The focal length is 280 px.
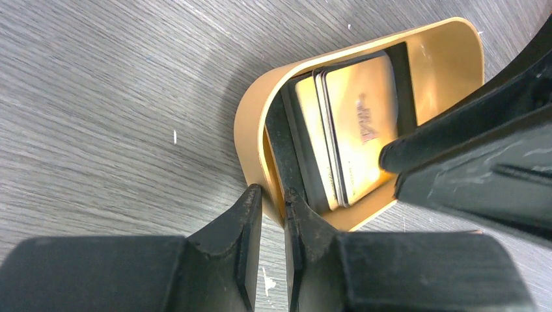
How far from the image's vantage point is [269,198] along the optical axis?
138mm

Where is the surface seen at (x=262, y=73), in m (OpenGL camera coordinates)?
(-0.008, 0.051, -0.169)

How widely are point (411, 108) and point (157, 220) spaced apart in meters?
0.20

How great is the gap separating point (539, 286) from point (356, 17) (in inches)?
22.94

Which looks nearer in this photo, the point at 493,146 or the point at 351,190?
the point at 493,146

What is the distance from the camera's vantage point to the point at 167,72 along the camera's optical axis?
0.14 m

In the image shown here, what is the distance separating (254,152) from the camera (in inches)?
5.14

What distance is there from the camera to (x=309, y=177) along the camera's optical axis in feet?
0.56

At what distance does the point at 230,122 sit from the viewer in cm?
16.4

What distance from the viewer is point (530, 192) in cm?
10.6

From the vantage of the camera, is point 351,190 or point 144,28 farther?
point 351,190

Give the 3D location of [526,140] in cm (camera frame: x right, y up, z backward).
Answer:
(8.9, 0.6, -9.9)

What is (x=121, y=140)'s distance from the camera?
0.455ft

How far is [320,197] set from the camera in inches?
7.02

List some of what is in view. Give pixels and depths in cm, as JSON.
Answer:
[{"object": "credit cards", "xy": [355, 127], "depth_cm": 18.9}, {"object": "tray", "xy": [250, 123], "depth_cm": 13.1}]

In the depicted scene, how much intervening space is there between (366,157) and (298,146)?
59mm

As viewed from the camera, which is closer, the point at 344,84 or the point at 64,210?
the point at 64,210

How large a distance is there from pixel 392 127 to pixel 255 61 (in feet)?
0.38
